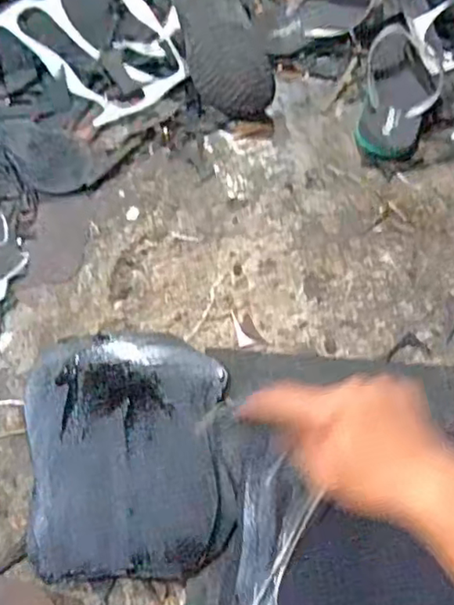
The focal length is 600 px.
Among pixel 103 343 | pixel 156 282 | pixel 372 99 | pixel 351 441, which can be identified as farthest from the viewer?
pixel 372 99

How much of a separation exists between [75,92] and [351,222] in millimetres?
437

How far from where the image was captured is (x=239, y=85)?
2.915ft

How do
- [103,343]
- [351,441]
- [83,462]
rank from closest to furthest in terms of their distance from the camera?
[351,441], [83,462], [103,343]

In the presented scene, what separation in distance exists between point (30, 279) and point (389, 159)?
50.9 cm

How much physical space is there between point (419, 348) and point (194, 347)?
27.4 centimetres

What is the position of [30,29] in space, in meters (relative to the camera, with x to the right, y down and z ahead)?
(-0.284, -0.386, 0.936)

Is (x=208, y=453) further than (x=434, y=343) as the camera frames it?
No

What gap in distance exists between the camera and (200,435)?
2.065ft

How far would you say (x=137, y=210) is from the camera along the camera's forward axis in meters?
0.802

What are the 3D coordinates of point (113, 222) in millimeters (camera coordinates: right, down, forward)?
(-145, -97, 787)

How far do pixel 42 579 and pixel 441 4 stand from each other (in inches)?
37.89

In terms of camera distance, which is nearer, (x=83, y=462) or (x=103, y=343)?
(x=83, y=462)

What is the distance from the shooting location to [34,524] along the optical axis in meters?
0.582

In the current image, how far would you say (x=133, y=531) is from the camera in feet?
1.910

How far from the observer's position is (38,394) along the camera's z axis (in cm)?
65.4

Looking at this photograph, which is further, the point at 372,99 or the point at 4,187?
the point at 372,99

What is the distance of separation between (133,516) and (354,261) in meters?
0.425

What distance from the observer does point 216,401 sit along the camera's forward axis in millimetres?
661

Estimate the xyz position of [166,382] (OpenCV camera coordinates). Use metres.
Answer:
(-0.068, 0.091, 0.660)

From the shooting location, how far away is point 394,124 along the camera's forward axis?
2.933 ft

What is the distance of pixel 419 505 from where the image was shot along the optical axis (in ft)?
1.162

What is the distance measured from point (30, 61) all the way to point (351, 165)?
483mm
